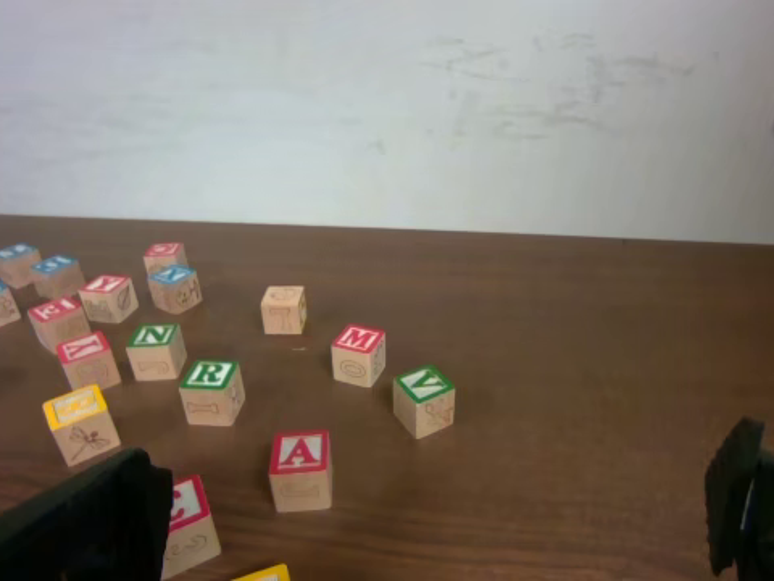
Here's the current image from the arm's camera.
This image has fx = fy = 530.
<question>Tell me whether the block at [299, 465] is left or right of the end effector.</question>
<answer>left</answer>
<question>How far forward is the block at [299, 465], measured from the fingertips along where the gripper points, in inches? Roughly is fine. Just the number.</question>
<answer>5</answer>
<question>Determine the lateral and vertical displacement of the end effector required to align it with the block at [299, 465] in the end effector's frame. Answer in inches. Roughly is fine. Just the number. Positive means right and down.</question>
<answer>-2, 5</answer>
